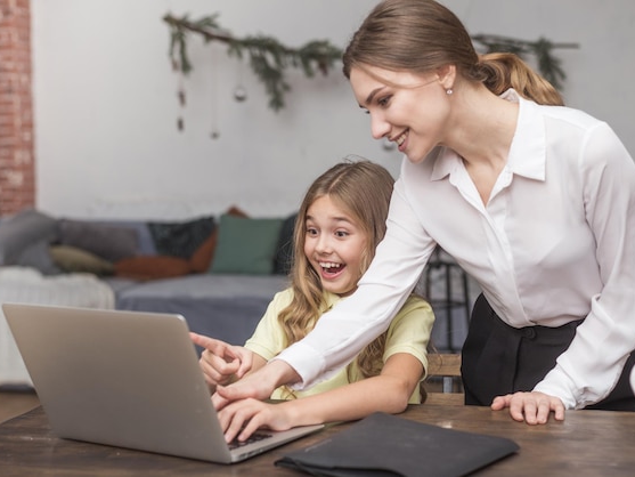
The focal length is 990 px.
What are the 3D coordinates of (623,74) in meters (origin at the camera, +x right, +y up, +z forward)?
(1.85, 0.99, 5.94)

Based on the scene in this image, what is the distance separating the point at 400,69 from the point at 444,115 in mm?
106

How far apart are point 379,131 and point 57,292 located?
12.2 feet

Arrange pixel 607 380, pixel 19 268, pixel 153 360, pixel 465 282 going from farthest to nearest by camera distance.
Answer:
pixel 19 268 → pixel 465 282 → pixel 607 380 → pixel 153 360

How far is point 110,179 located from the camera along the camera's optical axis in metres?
6.47

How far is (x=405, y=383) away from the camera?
5.09 feet

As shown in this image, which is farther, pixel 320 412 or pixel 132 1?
pixel 132 1

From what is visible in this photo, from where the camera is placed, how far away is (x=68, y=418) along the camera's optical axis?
1333mm

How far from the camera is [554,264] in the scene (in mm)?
1647

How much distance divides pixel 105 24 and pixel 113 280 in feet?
5.84

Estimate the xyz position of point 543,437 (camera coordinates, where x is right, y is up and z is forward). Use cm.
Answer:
(30, -27, 131)

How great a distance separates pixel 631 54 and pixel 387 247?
15.4ft

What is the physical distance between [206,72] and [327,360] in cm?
486

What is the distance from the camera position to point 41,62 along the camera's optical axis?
21.3ft

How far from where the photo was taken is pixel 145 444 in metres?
1.27

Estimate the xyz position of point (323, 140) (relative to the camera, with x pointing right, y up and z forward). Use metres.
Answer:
(0.04, 0.61, 6.19)

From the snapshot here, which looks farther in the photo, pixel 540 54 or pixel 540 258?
pixel 540 54

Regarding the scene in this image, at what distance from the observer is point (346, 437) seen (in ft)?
4.05

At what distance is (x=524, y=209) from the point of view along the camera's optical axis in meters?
1.64

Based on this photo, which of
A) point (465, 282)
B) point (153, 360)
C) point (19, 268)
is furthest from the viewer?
point (19, 268)

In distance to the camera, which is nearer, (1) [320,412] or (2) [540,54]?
(1) [320,412]

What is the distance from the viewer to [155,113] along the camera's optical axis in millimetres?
6335

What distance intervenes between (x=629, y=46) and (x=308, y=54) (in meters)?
1.94
